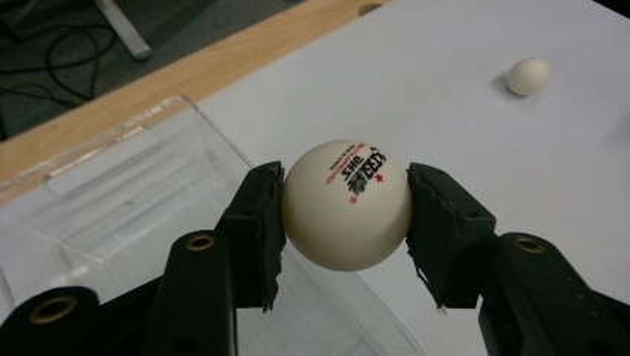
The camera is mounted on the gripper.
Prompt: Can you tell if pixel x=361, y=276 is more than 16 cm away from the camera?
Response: yes

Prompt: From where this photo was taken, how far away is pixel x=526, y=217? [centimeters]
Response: 29.7 cm

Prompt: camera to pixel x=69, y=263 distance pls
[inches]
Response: 10.3 in

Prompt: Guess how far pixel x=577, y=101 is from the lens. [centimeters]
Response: 37.1 cm

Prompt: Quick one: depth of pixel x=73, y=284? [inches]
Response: 10.3 in

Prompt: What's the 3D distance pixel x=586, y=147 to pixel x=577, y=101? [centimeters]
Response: 6.7 cm

